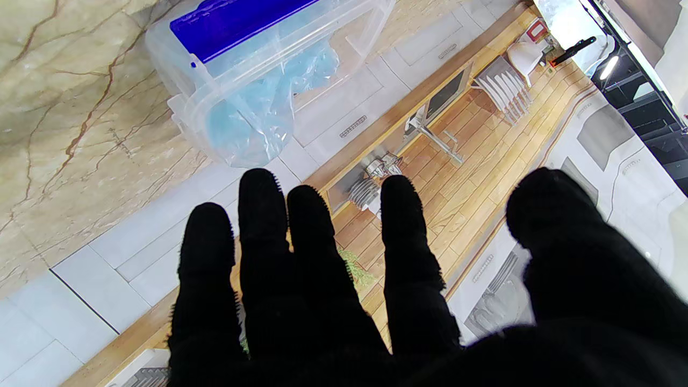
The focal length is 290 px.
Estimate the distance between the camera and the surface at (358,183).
622 millimeters
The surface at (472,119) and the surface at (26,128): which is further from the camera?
the surface at (472,119)
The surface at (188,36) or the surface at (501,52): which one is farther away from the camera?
the surface at (501,52)
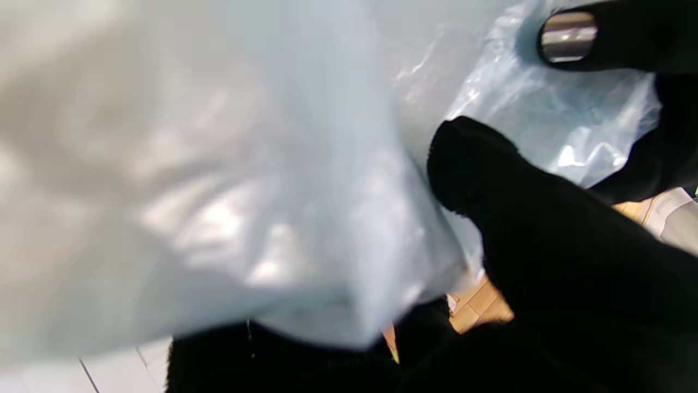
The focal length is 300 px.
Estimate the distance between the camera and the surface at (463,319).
528 millimeters
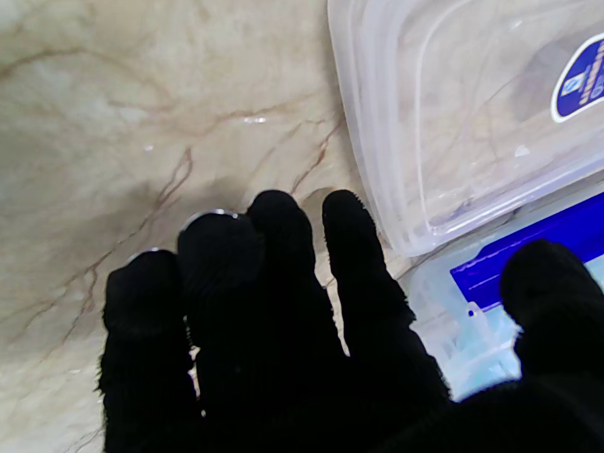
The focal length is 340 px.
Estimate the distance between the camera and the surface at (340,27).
98 millimeters
